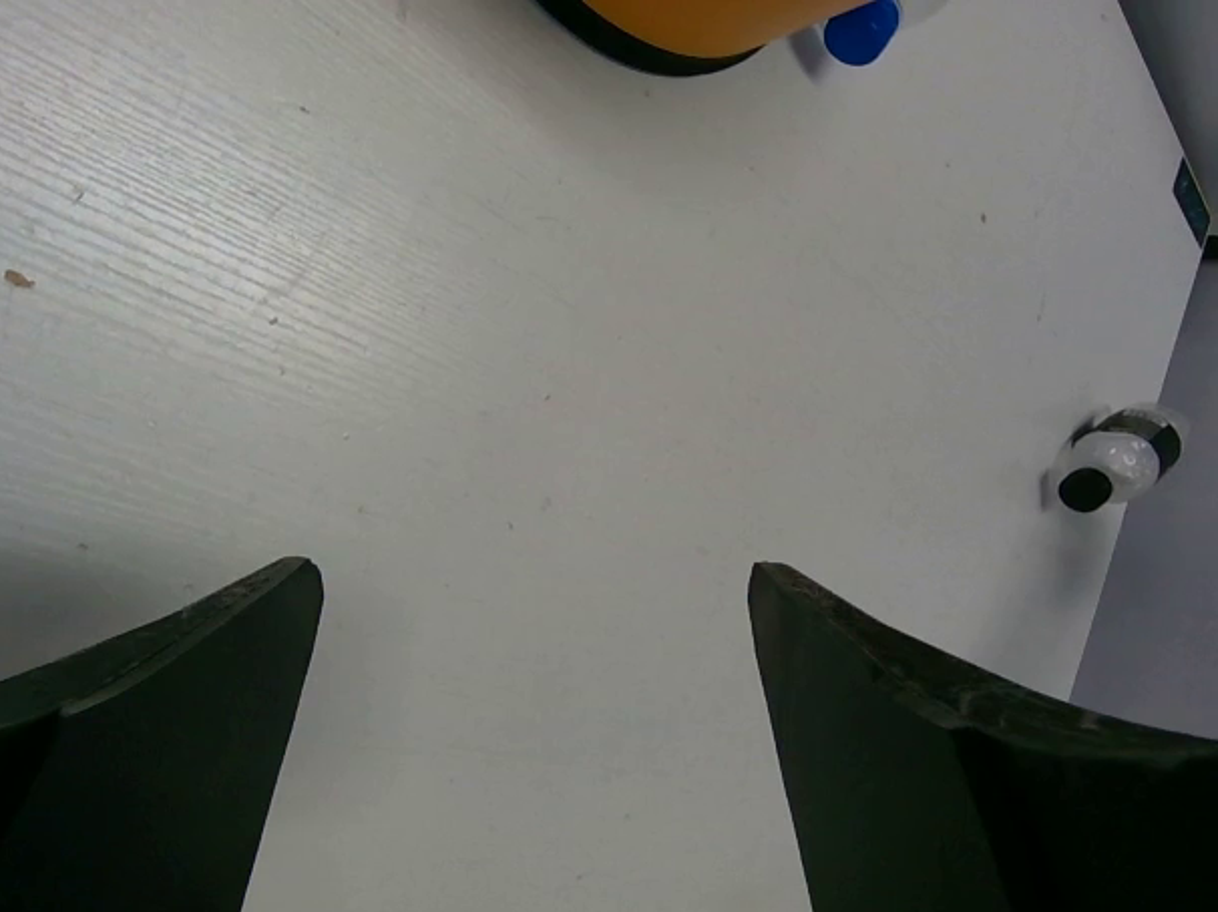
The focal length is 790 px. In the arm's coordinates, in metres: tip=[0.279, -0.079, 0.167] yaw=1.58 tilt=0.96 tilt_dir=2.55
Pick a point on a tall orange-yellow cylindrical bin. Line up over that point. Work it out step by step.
Tall orange-yellow cylindrical bin: at (676, 39)
Going straight down, the gripper lands at: (269, 488)
Gap right in the image ≈ 0.155 m
Gap up in the image ≈ 0.171 m
Image right, in the arm's axes = (cos(yaw), sin(yaw)) = (cos(1.58), sin(1.58)) = (-0.009, 1.000)
Image up, in the arm's axes = (-sin(yaw), cos(yaw)) = (-1.000, -0.009)
Move = gap right × image right + gap up × image up = 0.155 × (-0.009, 1.000) + 0.171 × (-1.000, -0.009) = (-0.172, 0.153) m
New position = tip + move = (0.279, -0.079) + (-0.172, 0.153) = (0.107, 0.074) m
Distance to move = √((-0.172)² + 0.153²) = 0.230 m
Lined up before moving (within 0.02 m)? 0.230 ≥ 0.02, so no
